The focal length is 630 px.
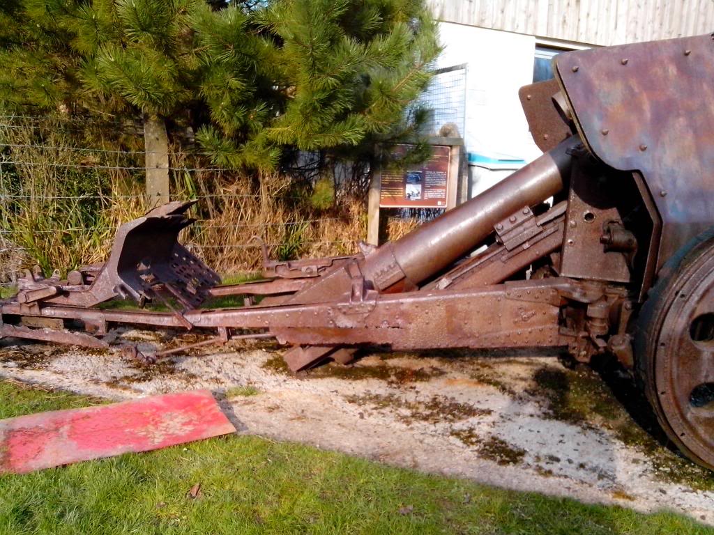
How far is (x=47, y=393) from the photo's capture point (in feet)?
12.6

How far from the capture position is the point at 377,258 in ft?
12.9

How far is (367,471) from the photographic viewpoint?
118 inches

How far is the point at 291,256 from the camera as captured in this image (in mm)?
7871

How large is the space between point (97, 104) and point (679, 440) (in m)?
6.22

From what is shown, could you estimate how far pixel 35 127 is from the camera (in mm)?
6730

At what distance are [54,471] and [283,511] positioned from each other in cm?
107

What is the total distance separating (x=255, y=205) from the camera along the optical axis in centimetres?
757

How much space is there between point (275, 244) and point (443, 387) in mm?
3971

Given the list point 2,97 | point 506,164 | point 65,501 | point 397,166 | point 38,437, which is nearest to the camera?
point 65,501

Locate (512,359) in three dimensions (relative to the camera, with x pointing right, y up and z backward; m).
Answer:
(1.19, -0.70, -4.80)

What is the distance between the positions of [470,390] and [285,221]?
4187 millimetres

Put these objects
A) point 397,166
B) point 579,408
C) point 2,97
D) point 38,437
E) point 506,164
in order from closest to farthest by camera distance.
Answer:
point 38,437 → point 579,408 → point 2,97 → point 397,166 → point 506,164

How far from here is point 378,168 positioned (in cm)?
758

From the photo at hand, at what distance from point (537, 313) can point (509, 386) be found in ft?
2.92

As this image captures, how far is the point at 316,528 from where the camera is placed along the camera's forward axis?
2537mm

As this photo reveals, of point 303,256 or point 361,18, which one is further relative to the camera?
point 303,256

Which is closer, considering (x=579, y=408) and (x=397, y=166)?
(x=579, y=408)

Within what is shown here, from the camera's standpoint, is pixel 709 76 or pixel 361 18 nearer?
pixel 709 76

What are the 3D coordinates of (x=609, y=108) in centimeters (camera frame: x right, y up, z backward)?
(118, 75, -294)

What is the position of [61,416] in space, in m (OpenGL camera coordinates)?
(-1.58, -0.79, -3.35)

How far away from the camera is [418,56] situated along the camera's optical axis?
248 inches

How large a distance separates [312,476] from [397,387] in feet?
4.41
